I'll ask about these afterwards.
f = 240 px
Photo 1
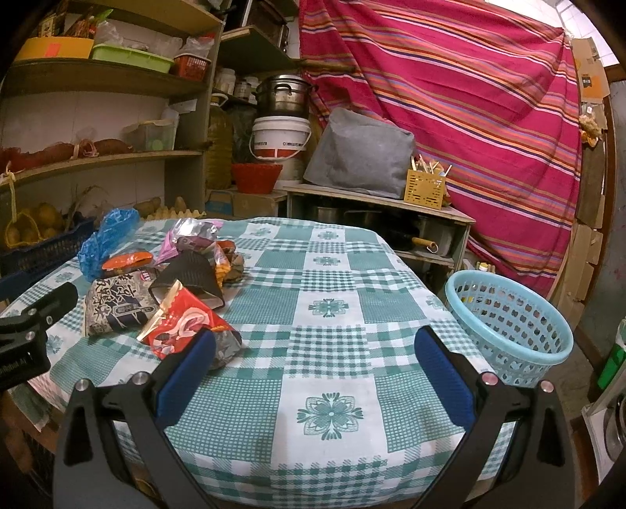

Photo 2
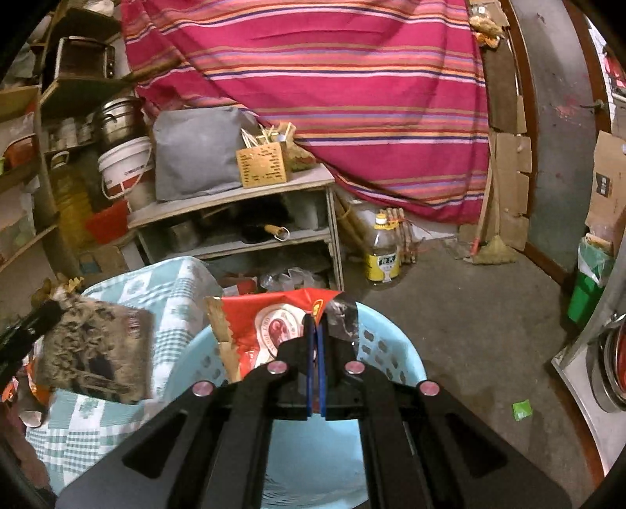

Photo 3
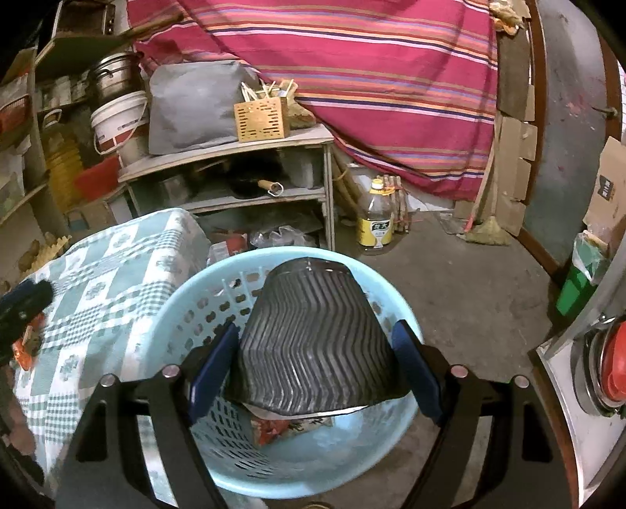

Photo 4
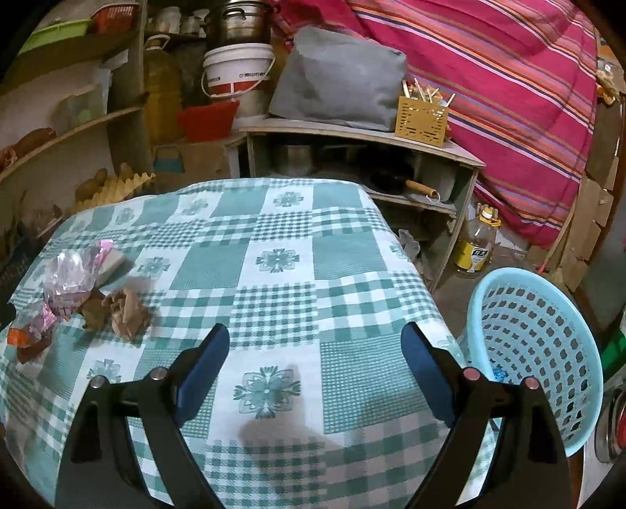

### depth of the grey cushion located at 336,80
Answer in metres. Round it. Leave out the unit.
0.61

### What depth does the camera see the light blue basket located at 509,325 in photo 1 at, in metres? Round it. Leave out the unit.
0.35

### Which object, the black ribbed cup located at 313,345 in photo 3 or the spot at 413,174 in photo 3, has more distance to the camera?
spot at 413,174 in photo 3

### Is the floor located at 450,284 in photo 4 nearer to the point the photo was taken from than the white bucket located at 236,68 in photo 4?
No

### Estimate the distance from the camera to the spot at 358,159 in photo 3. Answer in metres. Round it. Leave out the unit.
1.07

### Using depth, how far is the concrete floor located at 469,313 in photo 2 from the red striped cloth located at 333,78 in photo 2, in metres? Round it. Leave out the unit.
1.16

